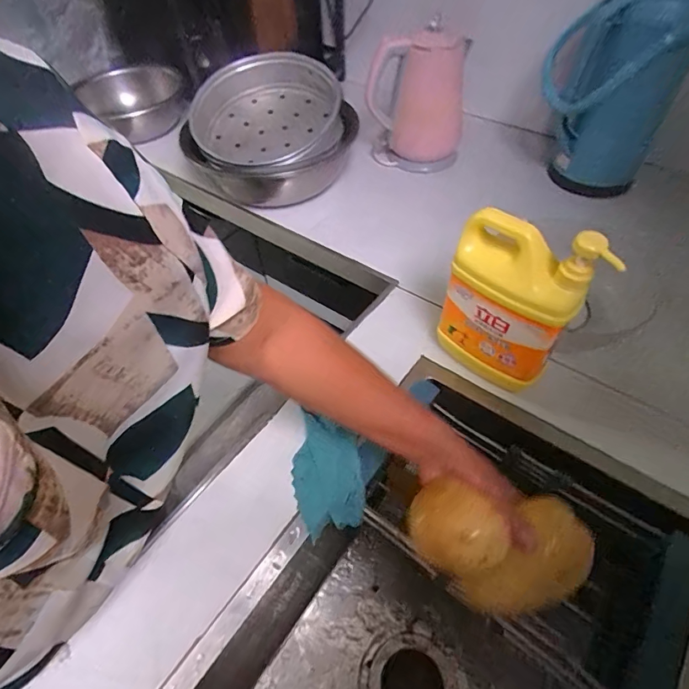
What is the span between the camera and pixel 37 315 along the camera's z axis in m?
0.200

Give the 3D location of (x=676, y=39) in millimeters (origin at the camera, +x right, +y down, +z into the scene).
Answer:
(443, -408, 577)

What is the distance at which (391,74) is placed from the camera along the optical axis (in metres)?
0.804

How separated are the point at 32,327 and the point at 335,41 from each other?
1181 millimetres

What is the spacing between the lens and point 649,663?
468 mm

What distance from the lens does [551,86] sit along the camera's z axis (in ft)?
2.522

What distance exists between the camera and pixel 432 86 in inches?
32.79

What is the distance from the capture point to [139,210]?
0.213 metres

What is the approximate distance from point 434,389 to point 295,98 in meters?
0.651

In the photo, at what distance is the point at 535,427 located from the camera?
555 mm

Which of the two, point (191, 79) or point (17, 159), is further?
point (191, 79)

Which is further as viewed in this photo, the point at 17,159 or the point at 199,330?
the point at 199,330

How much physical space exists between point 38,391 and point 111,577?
221 mm

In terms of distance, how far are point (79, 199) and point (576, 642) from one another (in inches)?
25.73

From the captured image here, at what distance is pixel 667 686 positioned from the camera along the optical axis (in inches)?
17.81

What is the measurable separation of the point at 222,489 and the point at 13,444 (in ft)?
1.213

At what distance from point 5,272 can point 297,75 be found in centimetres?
83.3

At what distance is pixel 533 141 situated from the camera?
38.87 inches

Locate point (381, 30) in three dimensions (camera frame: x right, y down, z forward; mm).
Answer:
(82, -705, 969)

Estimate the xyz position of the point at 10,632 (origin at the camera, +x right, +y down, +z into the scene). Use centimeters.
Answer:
(-19.0, 16.4, 24.6)

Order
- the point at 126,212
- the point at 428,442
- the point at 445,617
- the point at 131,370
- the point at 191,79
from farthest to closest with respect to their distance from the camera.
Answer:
the point at 191,79, the point at 445,617, the point at 428,442, the point at 131,370, the point at 126,212

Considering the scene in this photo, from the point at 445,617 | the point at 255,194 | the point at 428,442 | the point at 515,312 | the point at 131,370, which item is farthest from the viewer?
the point at 255,194

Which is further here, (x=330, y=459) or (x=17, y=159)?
(x=330, y=459)
